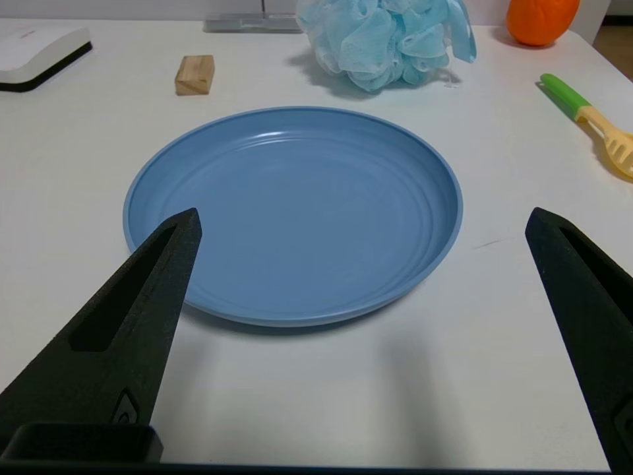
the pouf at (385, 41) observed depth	36.4 cm.
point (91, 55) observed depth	48.9 cm.
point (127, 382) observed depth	7.6 cm.
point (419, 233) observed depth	25.6 cm.
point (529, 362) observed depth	20.2 cm.
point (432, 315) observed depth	22.3 cm.
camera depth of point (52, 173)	32.2 cm.
